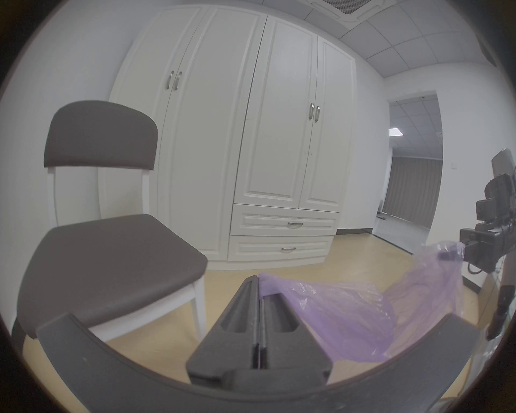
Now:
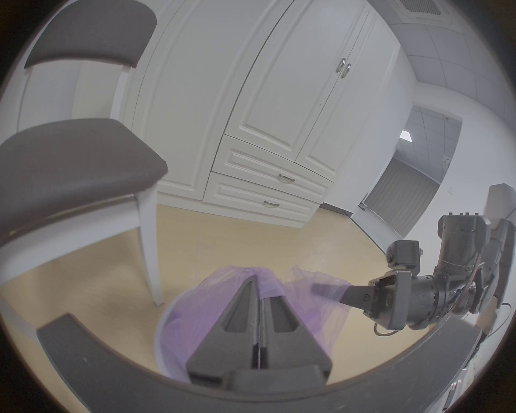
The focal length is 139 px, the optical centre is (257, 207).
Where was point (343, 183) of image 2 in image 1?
[353, 204]
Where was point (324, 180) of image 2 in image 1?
[330, 214]
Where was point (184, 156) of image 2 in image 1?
[205, 227]
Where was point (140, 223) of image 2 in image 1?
[195, 295]
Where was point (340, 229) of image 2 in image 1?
[363, 250]
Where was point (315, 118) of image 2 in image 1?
[304, 165]
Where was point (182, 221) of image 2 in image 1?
[213, 281]
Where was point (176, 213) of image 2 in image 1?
[206, 275]
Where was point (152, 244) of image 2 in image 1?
[202, 307]
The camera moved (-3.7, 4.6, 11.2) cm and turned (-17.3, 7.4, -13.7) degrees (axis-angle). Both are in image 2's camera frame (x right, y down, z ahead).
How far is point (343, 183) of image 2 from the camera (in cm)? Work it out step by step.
Match in image 1: (353, 204)
Lens distortion: too large to triangulate
Depth by eye ~ 171.0 cm
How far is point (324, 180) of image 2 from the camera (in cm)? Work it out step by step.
Match in image 1: (330, 214)
Lens distortion: small
With the camera's turn undone = (330, 214) rotated by (17.3, -7.4, 13.7) degrees = (311, 187)
Shift in x = 311 - 324 = -13 px
Pixels from centre = 311 - 257 = 54 px
Depth = (focal length * move right - pixels from centre * move ahead) / shift = (139 * (-3.7) - 54 * 11.2) / (-13) = (-514.3 - 604.8) / (-13) = -1119.1 / (-13) = 86.1 cm
